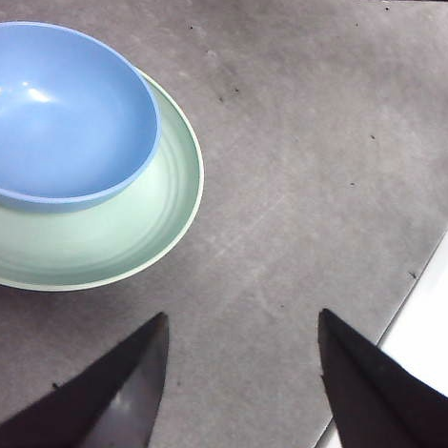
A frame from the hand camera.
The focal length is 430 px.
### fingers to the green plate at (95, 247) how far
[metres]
About 0.190 m from the green plate at (95, 247).

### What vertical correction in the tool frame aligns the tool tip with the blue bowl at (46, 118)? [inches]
Go 1.2 in up.

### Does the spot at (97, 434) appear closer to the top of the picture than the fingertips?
No.

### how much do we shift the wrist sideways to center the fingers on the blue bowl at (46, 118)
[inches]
About 5.5 in left.

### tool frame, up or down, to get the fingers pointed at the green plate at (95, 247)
Move the gripper down.

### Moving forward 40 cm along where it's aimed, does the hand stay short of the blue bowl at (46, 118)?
no

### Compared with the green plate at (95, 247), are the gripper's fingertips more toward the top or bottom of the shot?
The gripper's fingertips are nearer the bottom of the shot than the green plate at (95, 247).

